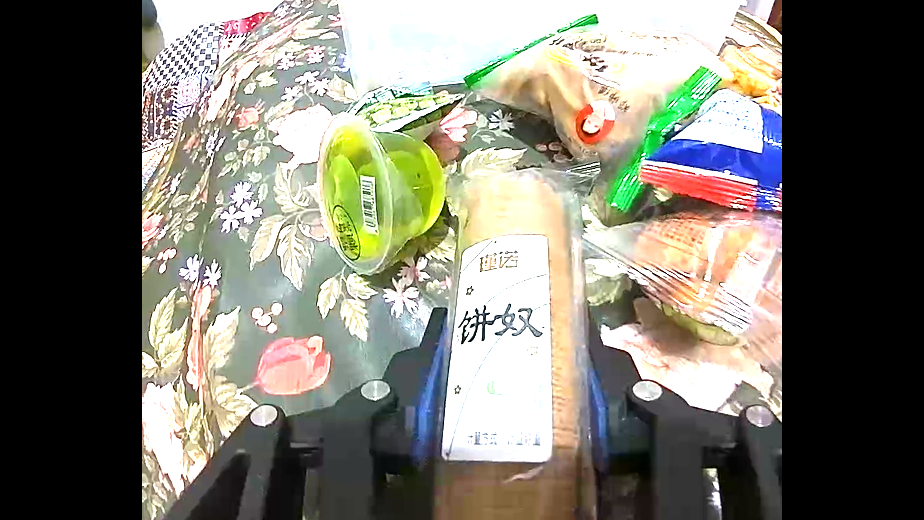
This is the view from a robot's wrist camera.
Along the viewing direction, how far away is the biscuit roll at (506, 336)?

9.1 cm

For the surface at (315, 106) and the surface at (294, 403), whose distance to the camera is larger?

the surface at (315, 106)

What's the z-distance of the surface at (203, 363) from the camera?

12.5 cm

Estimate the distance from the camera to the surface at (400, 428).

7.7 cm

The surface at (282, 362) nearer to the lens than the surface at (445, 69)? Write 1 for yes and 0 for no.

1

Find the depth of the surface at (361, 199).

12.7 cm

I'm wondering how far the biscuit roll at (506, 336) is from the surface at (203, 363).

12.3 cm

